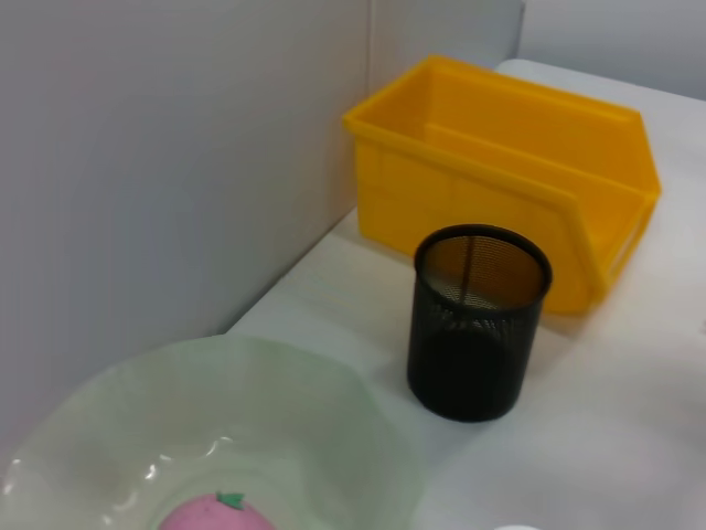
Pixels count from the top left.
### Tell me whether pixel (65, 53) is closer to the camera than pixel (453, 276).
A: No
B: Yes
B

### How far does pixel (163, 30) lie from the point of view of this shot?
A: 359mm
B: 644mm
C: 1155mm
A

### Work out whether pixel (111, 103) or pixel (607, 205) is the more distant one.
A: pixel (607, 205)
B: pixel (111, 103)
A

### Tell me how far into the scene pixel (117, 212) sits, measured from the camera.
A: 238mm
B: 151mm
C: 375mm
C

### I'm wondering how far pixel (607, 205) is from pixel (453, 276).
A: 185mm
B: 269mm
A

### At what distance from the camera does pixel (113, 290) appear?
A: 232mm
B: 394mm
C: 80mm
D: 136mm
B

